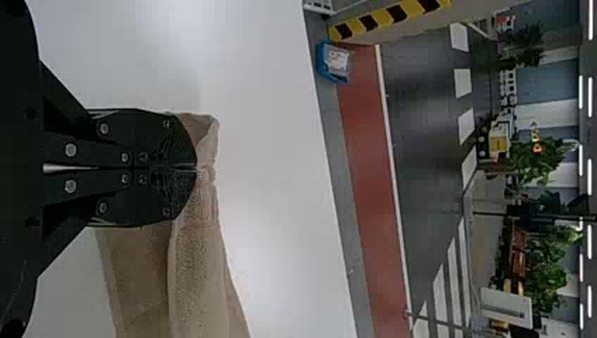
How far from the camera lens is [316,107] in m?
0.613

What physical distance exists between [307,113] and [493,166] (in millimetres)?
8486

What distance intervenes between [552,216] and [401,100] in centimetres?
408.8

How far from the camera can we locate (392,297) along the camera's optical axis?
305.1 cm

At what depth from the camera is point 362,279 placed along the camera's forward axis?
2536 mm

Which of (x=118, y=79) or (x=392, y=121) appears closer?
(x=118, y=79)

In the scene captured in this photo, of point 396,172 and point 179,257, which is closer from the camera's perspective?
point 179,257

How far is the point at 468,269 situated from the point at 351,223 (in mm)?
5118

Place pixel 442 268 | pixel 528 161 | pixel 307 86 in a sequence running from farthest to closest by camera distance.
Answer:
pixel 528 161 → pixel 442 268 → pixel 307 86

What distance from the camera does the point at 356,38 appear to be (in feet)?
7.797

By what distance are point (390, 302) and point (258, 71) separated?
3.100 m

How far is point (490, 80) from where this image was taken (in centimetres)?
1040.2

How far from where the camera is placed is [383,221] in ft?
9.619

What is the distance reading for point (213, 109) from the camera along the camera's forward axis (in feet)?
1.419

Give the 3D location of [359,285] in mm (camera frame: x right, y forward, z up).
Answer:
(502, 2503, -968)

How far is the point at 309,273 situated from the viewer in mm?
587

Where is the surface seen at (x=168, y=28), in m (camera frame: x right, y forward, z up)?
(-0.165, 0.384, 0.176)

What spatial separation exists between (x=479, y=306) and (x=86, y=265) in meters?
7.961

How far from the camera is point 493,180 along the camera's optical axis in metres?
8.280

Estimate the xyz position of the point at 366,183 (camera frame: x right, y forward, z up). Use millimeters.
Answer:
(592, 2654, -140)

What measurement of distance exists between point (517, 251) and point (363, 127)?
1033.3cm

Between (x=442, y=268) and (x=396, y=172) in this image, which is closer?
(x=396, y=172)

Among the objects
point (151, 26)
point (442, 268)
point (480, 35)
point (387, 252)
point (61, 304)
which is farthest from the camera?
point (480, 35)
